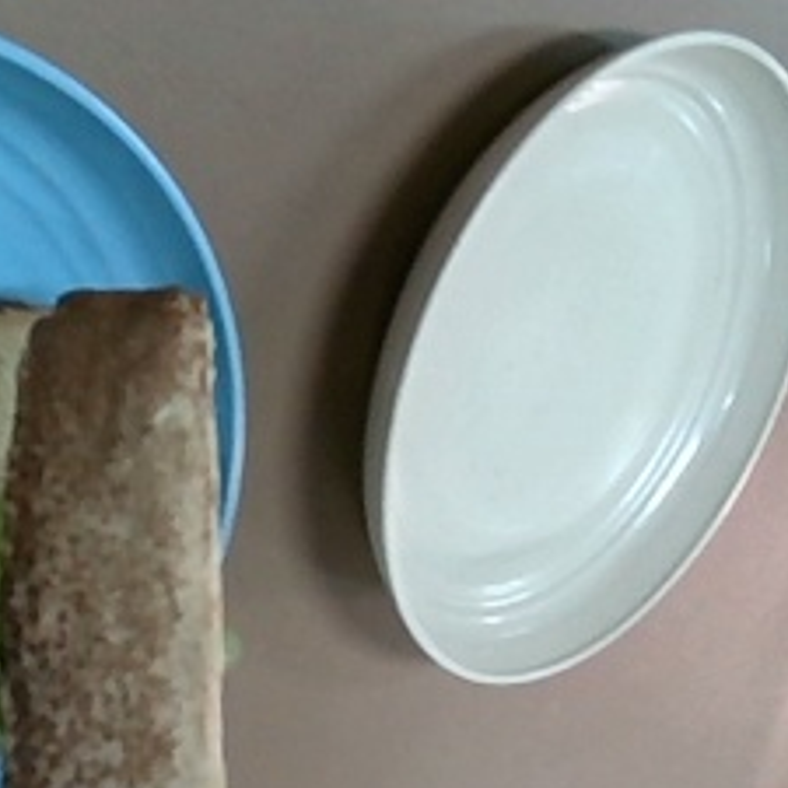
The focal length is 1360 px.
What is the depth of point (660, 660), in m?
0.551
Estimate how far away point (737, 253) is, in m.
0.445
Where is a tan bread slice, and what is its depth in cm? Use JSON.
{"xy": [110, 611], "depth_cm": 11.8}
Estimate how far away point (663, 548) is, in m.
0.472
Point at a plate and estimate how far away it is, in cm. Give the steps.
Location: (607, 302)
Opposite edges: (460, 675), (717, 34)
Size in the image = √((717 - 460)² + (675 - 34)²) = 691 px
Actual size ≈ 19.8 cm
Distance from the camera = focal length × actual size / size in the image = 1360 × 19.8 / 691 = 39.0 cm
